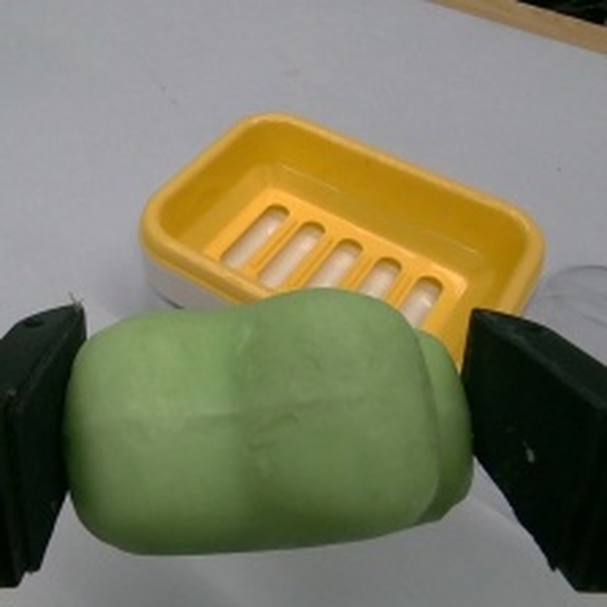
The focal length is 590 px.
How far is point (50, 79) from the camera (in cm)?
32.8
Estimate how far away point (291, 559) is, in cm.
17.7
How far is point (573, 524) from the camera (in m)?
0.072
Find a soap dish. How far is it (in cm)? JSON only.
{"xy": [342, 218], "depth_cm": 24.8}
